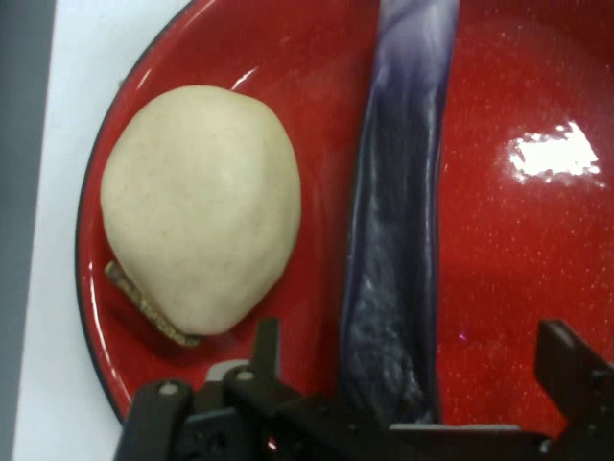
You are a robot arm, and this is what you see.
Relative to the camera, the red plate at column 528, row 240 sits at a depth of 22.8 centimetres.
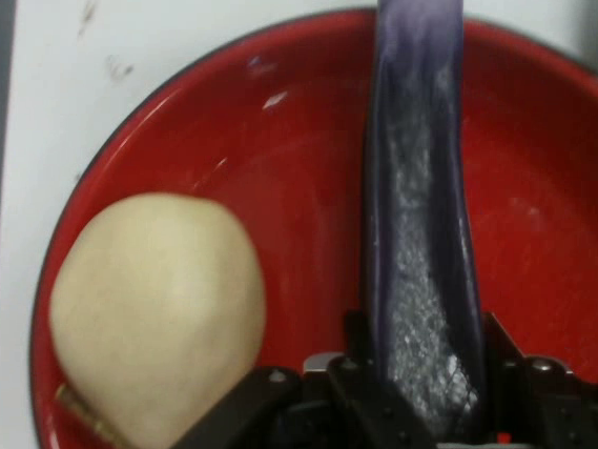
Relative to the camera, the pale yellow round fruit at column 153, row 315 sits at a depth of 20.1 centimetres.
